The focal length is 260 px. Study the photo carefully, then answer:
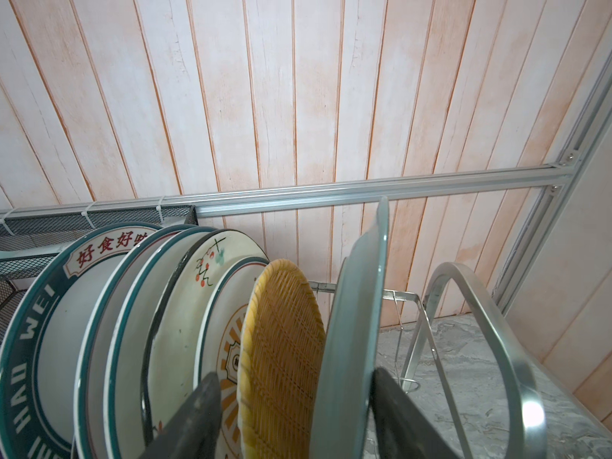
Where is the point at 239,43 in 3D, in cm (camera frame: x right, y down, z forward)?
(-9.7, -25.2, 37.7)

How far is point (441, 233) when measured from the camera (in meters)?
0.613

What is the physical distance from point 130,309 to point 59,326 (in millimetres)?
76

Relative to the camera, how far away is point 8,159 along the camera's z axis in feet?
1.206

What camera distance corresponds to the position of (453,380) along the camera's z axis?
22.53 inches

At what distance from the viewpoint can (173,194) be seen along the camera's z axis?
0.447 metres

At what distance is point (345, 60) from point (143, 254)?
0.400 meters

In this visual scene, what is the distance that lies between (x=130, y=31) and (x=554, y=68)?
0.681 meters

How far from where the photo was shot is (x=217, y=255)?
0.209m

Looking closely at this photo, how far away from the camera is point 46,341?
0.520 ft

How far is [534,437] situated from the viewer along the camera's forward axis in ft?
0.470

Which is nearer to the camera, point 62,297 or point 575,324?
point 62,297

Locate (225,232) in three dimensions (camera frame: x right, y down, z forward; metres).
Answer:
(-0.068, 0.003, 0.212)

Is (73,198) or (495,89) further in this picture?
(495,89)

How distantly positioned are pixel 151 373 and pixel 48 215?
1.348 ft

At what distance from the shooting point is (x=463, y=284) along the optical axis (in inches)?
8.63

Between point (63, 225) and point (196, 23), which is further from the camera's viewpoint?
point (63, 225)
